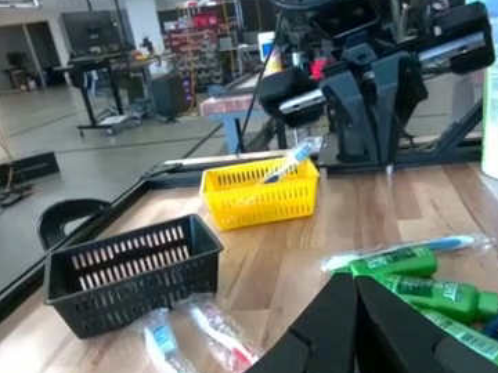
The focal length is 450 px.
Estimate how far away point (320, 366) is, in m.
0.06
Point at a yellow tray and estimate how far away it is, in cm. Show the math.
Pixel: (260, 195)
Edge pixels: (205, 202), (318, 182)
Span in the image = sqrt((318 - 205)^2 + (202 - 182)^2) = 115 px
Real span: about 14.5 cm
Depth = focal length * real span / span in the image = 450 * 14.5 / 115 = 56.7 cm
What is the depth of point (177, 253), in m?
0.51
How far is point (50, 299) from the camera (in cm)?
37.1
